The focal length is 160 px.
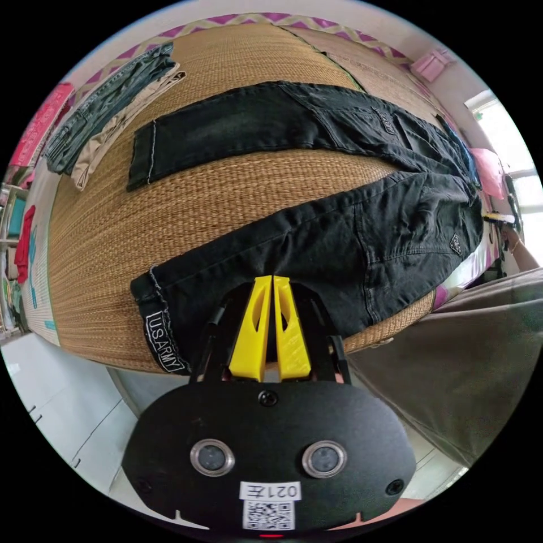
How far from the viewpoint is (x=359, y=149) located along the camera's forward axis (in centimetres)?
28.2

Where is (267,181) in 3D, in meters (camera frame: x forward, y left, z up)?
(0.279, 0.010, 0.183)

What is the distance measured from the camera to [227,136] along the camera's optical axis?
0.26m

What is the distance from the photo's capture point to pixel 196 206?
0.883 ft

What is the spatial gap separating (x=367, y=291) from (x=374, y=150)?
360 mm

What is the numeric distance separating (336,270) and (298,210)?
134 mm

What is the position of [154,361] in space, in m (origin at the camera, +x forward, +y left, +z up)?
(0.266, 0.266, -0.190)

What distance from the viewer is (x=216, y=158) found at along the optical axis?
0.857ft

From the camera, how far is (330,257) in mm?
286

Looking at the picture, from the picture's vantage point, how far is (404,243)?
1.007 ft

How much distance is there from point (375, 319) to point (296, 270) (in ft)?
0.70

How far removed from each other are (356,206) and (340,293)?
187 mm

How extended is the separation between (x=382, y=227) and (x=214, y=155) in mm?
396

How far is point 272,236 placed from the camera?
27.4cm

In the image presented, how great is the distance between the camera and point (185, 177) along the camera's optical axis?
0.26 metres

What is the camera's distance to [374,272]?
0.976ft

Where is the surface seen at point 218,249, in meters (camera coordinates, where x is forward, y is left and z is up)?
(0.272, 0.096, 0.048)

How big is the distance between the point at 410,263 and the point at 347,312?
0.738 ft
